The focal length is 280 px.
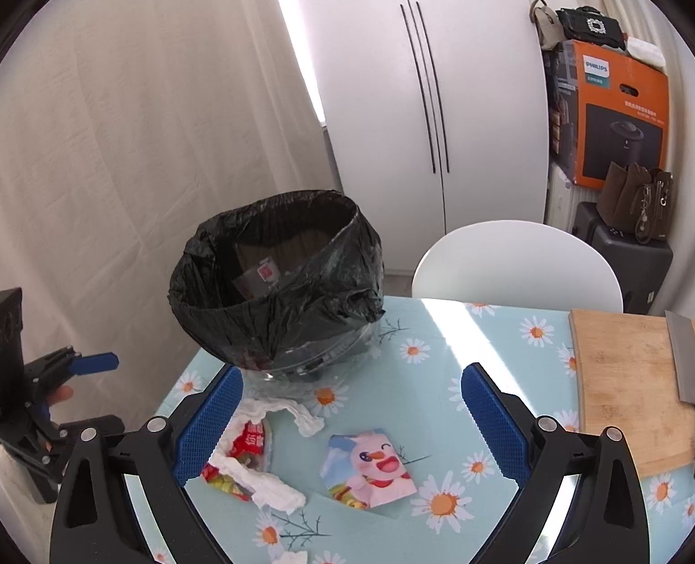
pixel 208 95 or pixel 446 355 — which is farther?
pixel 208 95

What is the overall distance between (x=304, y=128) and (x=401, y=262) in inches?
35.00

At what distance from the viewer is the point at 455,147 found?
3.358 ft

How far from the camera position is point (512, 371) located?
0.290m

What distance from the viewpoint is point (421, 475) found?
228 mm

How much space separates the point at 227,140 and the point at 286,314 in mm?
720

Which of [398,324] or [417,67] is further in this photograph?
[417,67]

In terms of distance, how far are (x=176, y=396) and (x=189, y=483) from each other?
16.3 cm

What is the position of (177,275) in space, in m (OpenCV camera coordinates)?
(-0.207, -0.009, 0.294)

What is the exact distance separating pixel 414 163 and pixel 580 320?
1044 millimetres

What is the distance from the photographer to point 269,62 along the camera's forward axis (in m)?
0.763

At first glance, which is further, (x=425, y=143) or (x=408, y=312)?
(x=425, y=143)

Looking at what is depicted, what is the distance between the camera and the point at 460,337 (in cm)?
35.2

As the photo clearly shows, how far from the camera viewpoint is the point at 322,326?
0.227m

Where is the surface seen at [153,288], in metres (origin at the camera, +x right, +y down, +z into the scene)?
(-0.458, 0.012, 0.543)

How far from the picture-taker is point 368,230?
0.311 meters

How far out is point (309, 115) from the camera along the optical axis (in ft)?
3.497

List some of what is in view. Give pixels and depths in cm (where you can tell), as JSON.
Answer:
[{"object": "pig wrapper", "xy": [372, 469], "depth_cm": 21.9}, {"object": "red wrapper", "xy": [247, 445], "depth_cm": 28.1}, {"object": "cleaver", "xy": [687, 373]}, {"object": "white chair", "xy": [516, 269], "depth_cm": 40.7}, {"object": "wooden cutting board", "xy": [629, 386]}, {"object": "orange box", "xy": [621, 110]}]
